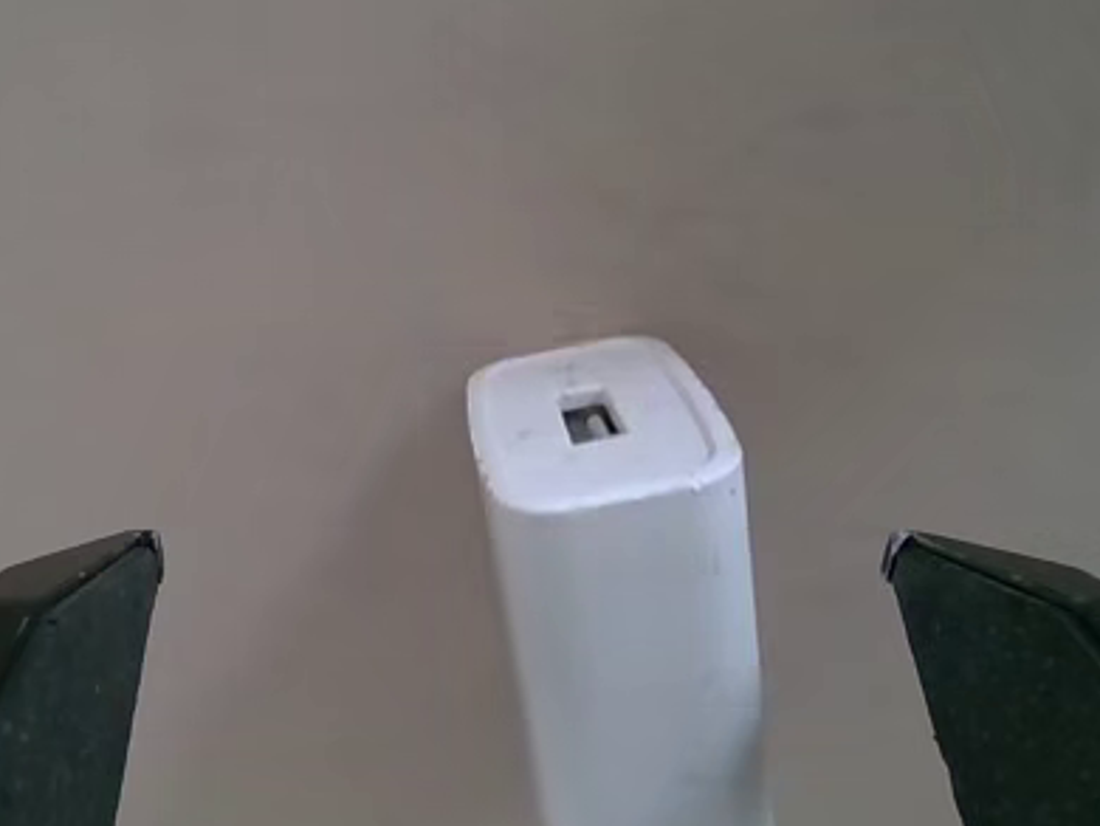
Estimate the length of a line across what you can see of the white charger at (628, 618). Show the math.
Real size ≈ 2.2 cm
Opposite edges: (512, 640), (750, 595)
Size in the image = √((750 − 512)² + (640 − 595)²) = 242 px
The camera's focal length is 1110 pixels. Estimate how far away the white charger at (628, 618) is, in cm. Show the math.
Distance from the camera = focal length × real size ÷ size in the image = 1110 × 2.2 ÷ 242 = 10.1 cm
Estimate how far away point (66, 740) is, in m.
0.079
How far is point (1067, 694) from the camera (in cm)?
7.6
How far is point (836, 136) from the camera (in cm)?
12.5
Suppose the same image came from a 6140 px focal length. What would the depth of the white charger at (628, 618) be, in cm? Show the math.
Distance from the camera = focal length × real size ÷ size in the image = 6140 × 2.2 ÷ 242 = 55.8 cm
